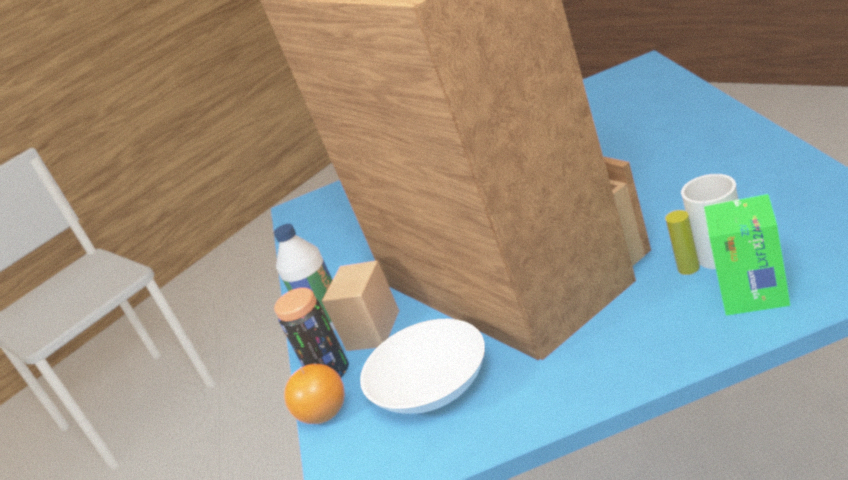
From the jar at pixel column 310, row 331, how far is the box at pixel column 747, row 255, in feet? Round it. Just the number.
2

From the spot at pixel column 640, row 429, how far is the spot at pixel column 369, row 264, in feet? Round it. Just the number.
4

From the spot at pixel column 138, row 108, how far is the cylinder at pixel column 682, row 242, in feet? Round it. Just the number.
9

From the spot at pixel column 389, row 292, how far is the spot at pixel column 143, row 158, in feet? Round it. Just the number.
8

